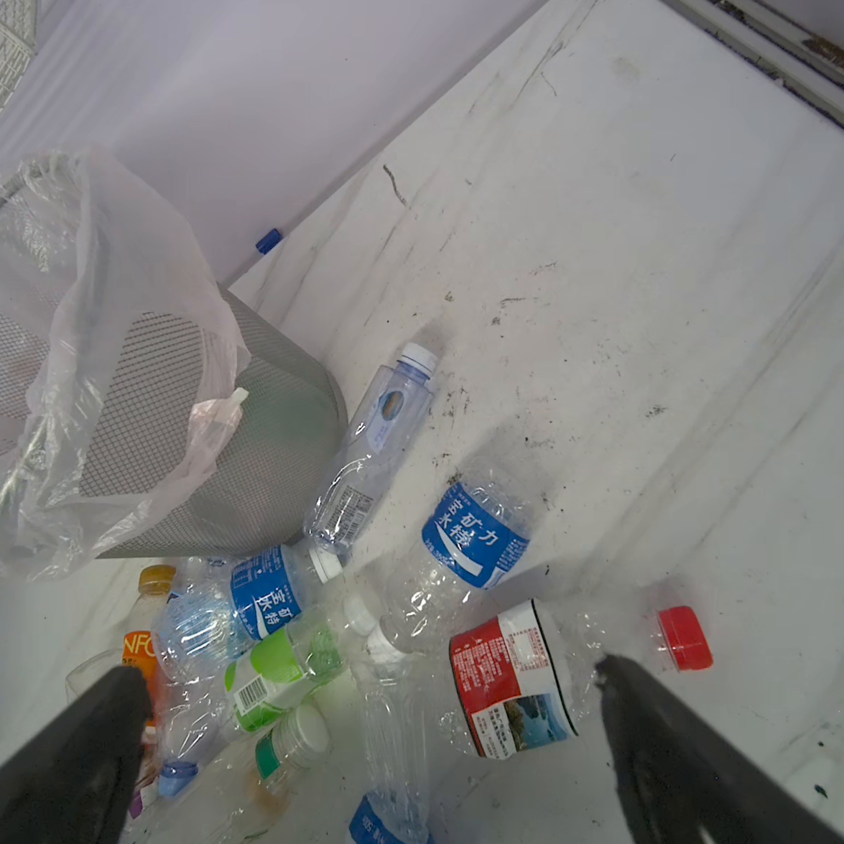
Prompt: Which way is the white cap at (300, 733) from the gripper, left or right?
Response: left

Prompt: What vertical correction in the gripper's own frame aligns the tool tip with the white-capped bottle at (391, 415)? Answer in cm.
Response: down: 10.2 centimeters

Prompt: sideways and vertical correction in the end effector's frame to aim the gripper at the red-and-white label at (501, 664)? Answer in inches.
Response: right: 3.6 inches and down: 7.6 inches

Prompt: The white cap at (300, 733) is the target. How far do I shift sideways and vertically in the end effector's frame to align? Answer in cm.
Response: left: 5.0 centimeters and down: 30.3 centimeters

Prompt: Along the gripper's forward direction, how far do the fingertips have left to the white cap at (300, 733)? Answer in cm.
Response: 17.5 centimeters

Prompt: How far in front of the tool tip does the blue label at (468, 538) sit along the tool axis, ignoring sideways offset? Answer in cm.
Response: 19.6 centimeters

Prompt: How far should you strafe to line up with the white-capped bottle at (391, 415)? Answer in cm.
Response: right: 2.5 centimeters

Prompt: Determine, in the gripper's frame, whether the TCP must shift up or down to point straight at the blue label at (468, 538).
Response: down

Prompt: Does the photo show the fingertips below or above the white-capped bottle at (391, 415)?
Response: below

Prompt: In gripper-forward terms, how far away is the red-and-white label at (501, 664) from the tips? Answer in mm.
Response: 149 millimeters

